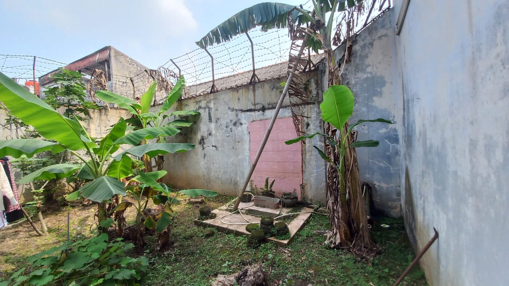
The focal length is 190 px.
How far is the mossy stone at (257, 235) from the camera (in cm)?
272.1
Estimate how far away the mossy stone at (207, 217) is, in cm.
361.5
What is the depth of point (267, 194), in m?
4.238
